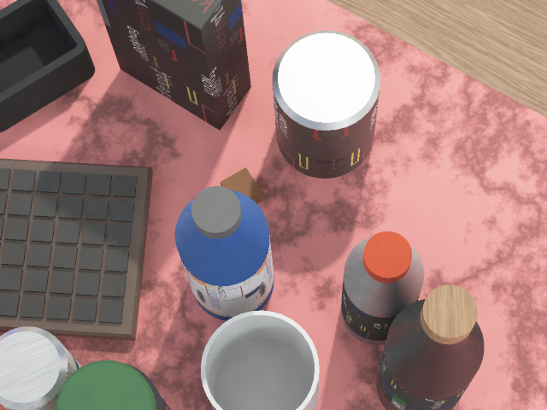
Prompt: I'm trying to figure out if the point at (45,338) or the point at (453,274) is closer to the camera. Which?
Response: the point at (45,338)

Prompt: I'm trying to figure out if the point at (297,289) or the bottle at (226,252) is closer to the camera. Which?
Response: the bottle at (226,252)

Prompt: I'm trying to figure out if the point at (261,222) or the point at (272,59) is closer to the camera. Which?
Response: the point at (261,222)

